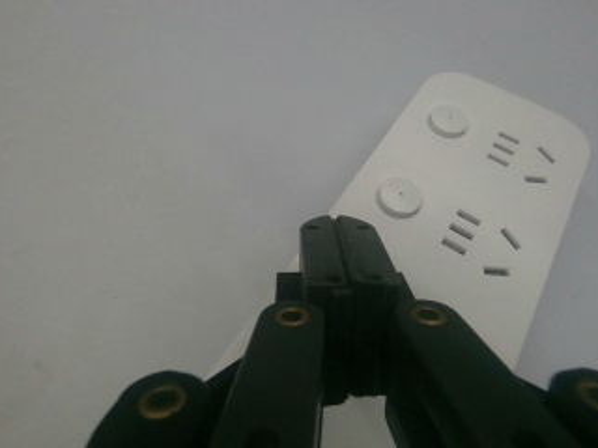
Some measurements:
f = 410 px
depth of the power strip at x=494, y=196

14.1 cm

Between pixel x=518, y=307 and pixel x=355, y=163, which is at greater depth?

Pixel x=355, y=163

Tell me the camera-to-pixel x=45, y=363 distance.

12.9 cm

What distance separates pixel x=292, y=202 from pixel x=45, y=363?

10.4 cm

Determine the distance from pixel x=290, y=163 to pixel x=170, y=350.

9.1 cm

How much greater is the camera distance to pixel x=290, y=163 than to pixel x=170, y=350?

4.5 cm

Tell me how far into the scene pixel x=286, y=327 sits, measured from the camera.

6.4 cm

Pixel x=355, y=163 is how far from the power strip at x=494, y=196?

6.1 cm

